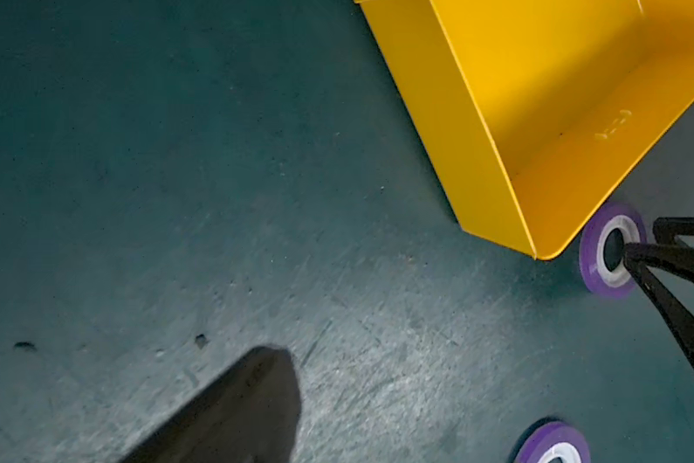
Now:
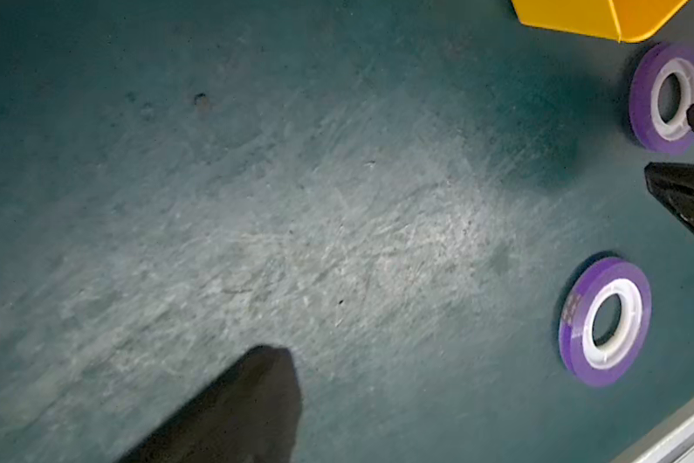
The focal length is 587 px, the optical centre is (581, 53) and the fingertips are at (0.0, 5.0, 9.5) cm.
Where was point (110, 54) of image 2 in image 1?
[133, 314]
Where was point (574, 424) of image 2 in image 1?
out of view
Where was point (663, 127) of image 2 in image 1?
[608, 276]
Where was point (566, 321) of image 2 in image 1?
out of view
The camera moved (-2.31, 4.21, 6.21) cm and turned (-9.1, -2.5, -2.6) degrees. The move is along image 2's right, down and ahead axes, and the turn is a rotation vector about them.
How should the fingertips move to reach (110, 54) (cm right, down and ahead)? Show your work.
Same point in image 1: (133, 314)
Lens distortion: small, but non-square pixels can throw off triangulation
Estimated depth: about 15.0 cm
Right of the camera = (x - centre x) * depth / focal length = (110 - 581) * 15.0 / 587 = -12.0 cm
Down from the camera = (y - centre y) * depth / focal length = (54 - 53) * 15.0 / 587 = 0.0 cm
Offset = (right, down, depth) - fingertips = (-12.0, 0.0, 15.0) - (0.0, 5.0, 9.5) = (-12.0, -5.0, 5.5) cm
If I closed now, would that point be between the fingertips? no
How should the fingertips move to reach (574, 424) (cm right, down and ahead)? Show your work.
Same point in image 1: out of view, so can't triangulate
Estimated depth: about 27.2 cm
Right of the camera: about -0.3 cm
Down from the camera: about 16.1 cm
Offset = (right, down, depth) - fingertips = (-0.3, 16.1, 27.2) - (0.0, 5.0, 9.5) = (-0.3, 11.1, 17.7) cm
If I closed now, would that point be between the fingertips? no
